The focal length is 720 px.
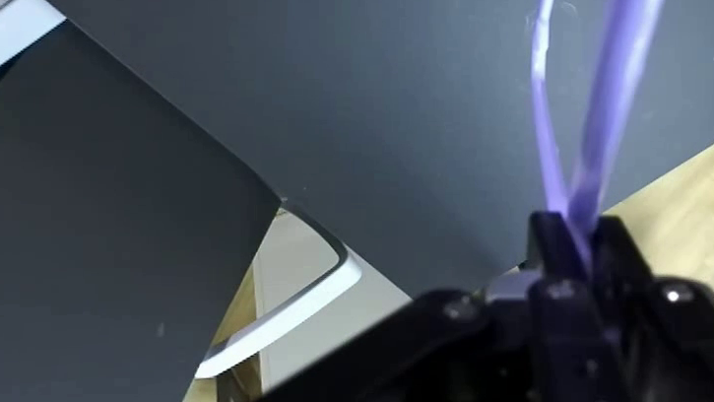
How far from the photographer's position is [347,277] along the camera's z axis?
1.07 meters

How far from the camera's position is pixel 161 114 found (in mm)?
995

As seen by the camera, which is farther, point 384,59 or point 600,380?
point 384,59

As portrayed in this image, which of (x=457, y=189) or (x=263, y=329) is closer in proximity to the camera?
(x=457, y=189)

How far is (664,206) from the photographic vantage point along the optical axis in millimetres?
2041

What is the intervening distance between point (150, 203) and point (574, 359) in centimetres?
92.5

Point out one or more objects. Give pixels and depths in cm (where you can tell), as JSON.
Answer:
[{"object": "plastic hanger", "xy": [634, 14]}, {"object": "black table", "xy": [365, 54], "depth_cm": 72.0}]

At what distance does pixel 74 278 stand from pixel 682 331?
0.88 meters

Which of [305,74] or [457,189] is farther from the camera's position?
[457,189]

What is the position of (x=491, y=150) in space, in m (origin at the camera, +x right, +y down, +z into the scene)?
(0.157, -0.059, 0.827)

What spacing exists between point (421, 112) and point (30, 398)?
0.54 meters

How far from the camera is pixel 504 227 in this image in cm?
91.5

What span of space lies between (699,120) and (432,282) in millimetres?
399

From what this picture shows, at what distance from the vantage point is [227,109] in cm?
73.8

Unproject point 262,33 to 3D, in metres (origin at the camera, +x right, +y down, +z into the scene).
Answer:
(-0.087, -0.157, 0.690)

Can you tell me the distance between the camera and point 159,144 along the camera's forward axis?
989 millimetres

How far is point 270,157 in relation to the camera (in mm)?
786

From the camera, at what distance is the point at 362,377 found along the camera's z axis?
10.4 cm
